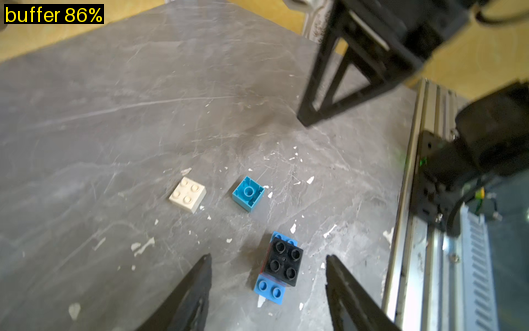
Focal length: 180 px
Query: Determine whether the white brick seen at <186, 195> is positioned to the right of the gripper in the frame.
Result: nope
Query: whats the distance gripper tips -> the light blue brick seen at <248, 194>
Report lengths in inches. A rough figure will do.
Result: 6
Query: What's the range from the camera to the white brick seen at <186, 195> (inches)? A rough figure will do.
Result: 9
